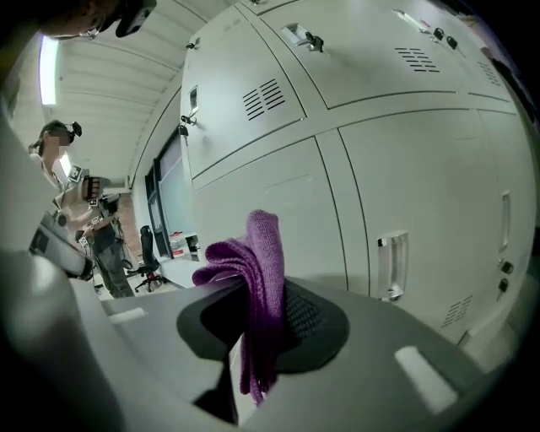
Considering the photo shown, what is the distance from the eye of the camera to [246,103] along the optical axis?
0.178m

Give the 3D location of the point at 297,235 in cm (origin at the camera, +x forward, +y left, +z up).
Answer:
(17.4, -3.9, -3.0)

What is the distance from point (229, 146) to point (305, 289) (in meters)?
0.232

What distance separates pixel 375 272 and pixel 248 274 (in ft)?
0.550

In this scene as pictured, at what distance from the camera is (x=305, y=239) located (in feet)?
0.557

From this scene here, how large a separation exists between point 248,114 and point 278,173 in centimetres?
11.9

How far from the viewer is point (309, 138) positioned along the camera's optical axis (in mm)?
149

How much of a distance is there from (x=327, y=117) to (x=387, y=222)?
0.151m

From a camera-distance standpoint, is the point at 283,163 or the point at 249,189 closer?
the point at 283,163

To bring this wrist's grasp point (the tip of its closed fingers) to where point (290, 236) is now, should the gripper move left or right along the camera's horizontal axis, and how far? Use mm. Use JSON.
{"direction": "right", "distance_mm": 37}

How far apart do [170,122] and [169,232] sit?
2043 millimetres

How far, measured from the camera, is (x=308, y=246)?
16.9cm

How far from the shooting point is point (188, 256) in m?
1.601

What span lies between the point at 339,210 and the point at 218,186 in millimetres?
204

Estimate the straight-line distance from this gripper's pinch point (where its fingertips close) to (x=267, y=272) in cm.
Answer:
2.5

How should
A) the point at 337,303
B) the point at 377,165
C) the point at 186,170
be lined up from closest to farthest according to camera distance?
the point at 337,303
the point at 377,165
the point at 186,170

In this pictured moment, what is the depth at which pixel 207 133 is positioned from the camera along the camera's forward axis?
0.224 metres

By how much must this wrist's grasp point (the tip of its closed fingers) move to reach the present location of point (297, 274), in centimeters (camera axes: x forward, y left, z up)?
(7.6, -5.0, -4.0)

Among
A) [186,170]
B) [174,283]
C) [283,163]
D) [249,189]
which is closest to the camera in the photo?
[283,163]

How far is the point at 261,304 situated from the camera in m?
0.083

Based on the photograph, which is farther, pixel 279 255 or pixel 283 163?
pixel 283 163

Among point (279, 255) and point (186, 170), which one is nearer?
point (279, 255)

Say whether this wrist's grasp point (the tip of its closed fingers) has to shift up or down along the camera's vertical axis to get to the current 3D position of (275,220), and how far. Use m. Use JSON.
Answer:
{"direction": "up", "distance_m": 0.048}

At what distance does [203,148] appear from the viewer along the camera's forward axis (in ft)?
0.761

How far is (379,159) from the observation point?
117mm

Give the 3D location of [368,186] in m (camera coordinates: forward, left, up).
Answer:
(0.128, -0.117, 0.033)

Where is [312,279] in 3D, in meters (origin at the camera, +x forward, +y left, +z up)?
(0.172, -0.064, -0.097)
